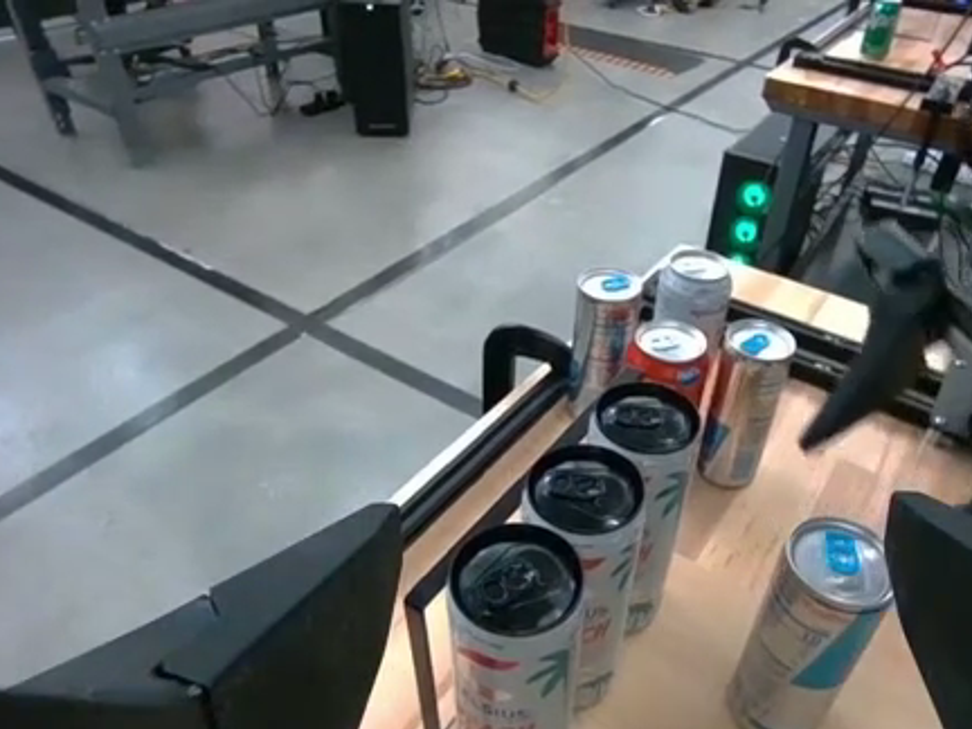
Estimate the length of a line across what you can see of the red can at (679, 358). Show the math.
Real size: about 6.3 cm
Endpoints: (635, 334), (708, 374)
Apparent size = sqrt((708 - 635)^2 + (374 - 334)^2) = 83 px
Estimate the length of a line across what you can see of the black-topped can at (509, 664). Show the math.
Real size: about 4.8 cm
Endpoints: (453, 664), (572, 664)
Apparent size = 572 - 453 = 119 px
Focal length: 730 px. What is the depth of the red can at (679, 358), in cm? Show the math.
Depth = focal length * real size / apparent size = 730 * 6.3 / 83 = 55.4 cm
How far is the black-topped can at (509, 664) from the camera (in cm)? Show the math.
Depth = focal length * real size / apparent size = 730 * 4.8 / 119 = 29.4 cm
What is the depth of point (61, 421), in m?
1.841
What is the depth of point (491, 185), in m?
3.099
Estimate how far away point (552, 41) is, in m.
4.342
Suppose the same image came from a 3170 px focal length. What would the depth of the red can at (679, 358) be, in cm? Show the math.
Depth = focal length * real size / apparent size = 3170 * 6.3 / 83 = 240.6 cm
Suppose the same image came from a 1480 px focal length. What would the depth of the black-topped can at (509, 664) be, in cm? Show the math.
Depth = focal length * real size / apparent size = 1480 * 4.8 / 119 = 59.7 cm
